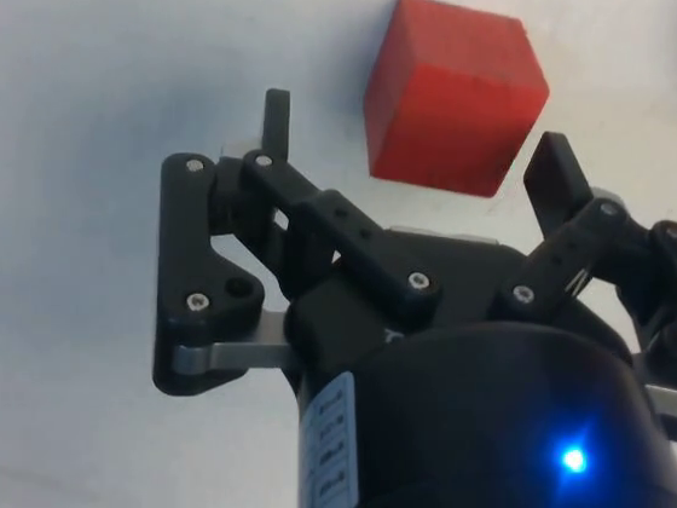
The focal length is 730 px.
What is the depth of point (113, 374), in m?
0.43
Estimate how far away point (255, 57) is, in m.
0.29
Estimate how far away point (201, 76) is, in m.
0.30
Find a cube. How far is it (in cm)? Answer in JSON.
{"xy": [453, 93], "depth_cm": 24.3}
